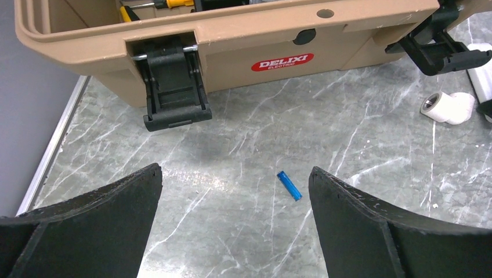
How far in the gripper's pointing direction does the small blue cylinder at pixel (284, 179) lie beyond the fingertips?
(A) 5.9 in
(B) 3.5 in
B
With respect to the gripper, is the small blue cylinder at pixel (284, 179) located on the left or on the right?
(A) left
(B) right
B
